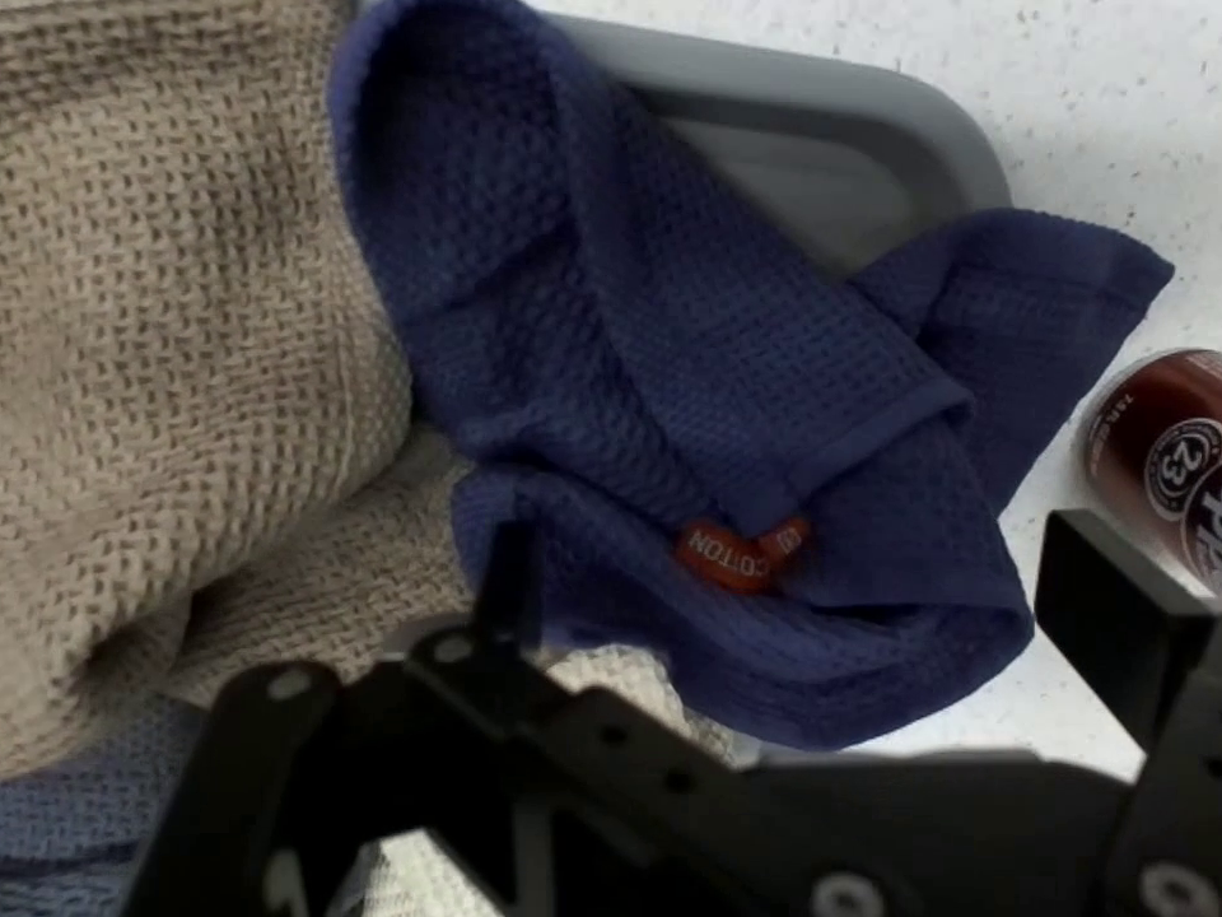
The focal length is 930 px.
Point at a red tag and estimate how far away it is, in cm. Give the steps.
Position in the image: (732, 557)
Edge pixels: (678, 559), (793, 555)
Apparent size = sqrt((793 - 678)^2 + (559 - 555)^2) = 115 px
Real size: about 2.8 cm
Depth = focal length * real size / apparent size = 930 * 2.8 / 115 = 22.6 cm
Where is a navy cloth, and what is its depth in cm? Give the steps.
Position in the image: (671, 369)
Edge pixels: (569, 647), (744, 193)
Apparent size = sqrt((744 - 569)^2 + (647 - 193)^2) = 487 px
Real size: about 11.8 cm
Depth = focal length * real size / apparent size = 930 * 11.8 / 487 = 22.5 cm
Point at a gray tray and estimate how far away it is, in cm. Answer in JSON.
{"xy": [817, 178], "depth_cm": 24.2}
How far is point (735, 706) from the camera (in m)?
0.240
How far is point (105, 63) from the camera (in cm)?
18.9
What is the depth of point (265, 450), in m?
0.202
